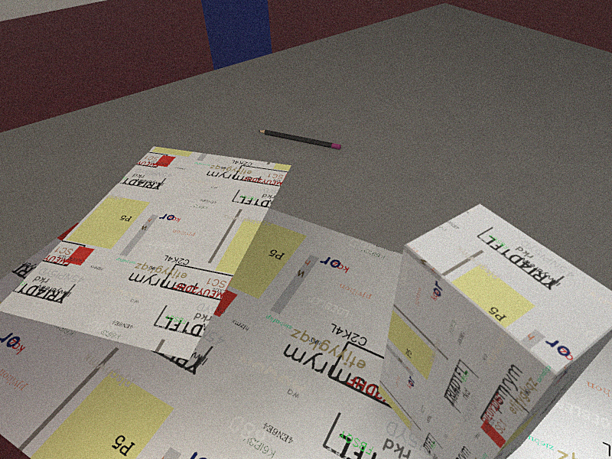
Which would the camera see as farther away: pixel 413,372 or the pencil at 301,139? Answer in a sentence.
The pencil at 301,139, it's more distant.
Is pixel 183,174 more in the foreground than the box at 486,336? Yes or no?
No.
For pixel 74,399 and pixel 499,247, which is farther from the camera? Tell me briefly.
Pixel 74,399.
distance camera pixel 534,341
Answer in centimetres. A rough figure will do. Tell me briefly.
Roughly 18cm from the viewpoint.
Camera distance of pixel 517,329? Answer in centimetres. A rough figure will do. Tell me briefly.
Depth: 19cm.
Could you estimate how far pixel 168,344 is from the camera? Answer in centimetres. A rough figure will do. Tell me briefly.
Maybe 38cm.
